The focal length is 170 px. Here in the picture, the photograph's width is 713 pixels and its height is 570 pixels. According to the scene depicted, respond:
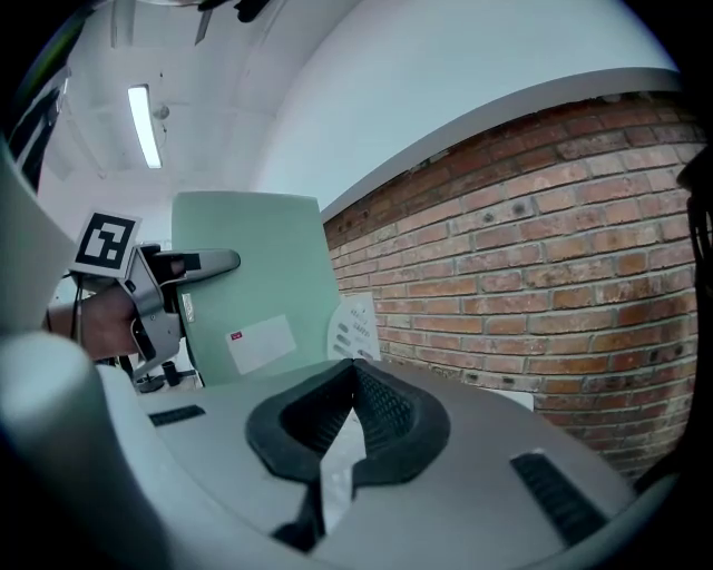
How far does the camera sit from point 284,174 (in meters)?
1.070

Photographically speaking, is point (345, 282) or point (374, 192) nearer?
point (374, 192)

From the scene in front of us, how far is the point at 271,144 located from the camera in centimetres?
140.2

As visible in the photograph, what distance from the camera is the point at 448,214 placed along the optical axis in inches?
17.70

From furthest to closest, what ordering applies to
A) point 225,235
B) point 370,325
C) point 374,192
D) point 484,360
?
1. point 374,192
2. point 484,360
3. point 370,325
4. point 225,235

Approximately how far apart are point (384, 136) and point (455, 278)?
48.4cm

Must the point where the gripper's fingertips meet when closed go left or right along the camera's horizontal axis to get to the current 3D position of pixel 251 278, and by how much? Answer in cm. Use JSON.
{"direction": "left", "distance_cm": 13.3}

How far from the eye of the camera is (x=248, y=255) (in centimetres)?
20.3

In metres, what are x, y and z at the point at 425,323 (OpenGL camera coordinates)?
(0.233, -0.147, -0.541)

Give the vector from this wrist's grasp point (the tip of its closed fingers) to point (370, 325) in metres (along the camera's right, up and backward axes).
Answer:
(0.033, -0.032, -0.202)

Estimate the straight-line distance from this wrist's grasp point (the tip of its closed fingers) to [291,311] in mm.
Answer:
154

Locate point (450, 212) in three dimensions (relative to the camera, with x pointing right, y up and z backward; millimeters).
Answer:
(280, 204, -443)

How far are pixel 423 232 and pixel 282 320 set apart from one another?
48.9 centimetres

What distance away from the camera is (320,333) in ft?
0.829

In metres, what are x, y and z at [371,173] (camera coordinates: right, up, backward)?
(0.048, 0.347, -0.488)

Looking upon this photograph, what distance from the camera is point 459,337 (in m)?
0.453

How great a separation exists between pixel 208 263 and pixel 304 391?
7.11 inches

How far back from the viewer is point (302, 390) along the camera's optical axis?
0.226 feet

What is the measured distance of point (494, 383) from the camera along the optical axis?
1.204 ft

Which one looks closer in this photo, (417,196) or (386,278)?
(417,196)

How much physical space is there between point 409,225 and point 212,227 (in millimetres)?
546

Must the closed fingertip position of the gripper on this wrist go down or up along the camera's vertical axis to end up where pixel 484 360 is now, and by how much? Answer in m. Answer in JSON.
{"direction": "down", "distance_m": 0.181}

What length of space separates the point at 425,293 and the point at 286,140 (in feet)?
4.792

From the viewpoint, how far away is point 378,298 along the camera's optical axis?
695mm

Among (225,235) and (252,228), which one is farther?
(252,228)

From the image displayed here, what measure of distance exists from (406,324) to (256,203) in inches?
22.86

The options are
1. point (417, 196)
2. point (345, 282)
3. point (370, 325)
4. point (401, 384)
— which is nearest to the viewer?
point (401, 384)
